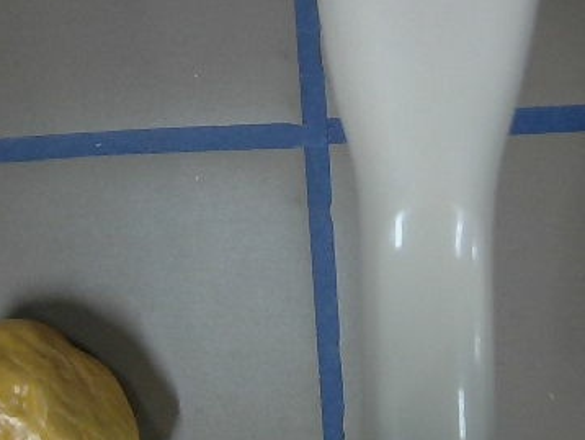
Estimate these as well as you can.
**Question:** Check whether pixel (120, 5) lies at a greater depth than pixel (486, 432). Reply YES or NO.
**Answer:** YES

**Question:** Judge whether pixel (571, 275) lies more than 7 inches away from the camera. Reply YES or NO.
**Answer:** YES

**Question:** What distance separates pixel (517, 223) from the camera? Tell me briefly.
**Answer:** About 11.4 inches.

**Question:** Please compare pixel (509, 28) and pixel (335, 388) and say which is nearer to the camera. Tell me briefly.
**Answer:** Pixel (509, 28), I think.

